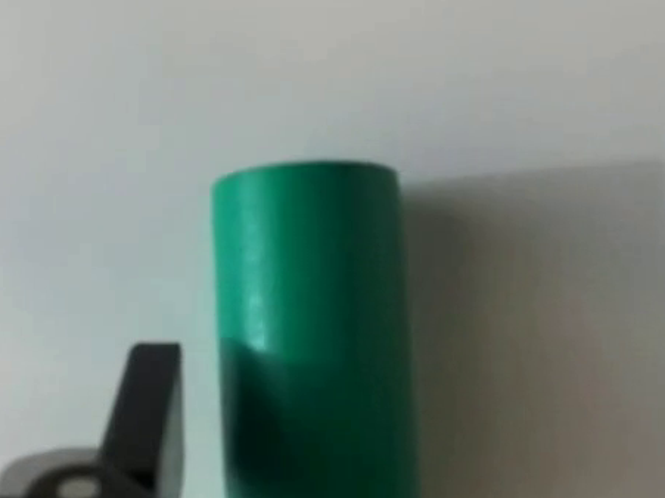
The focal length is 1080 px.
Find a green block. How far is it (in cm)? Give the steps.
Location: (307, 321)
Endpoints: (221, 380), (414, 371)
Span in pixels = √((414 − 221)² + (380 − 371)²) = 193 px
Physical span ≈ 2.8 cm
Distance = focal length × physical span ÷ span in pixels = 1080 × 2.8 ÷ 193 = 15.7 cm
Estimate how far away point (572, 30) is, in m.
0.18
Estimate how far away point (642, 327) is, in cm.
17.6
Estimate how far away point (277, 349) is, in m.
0.15
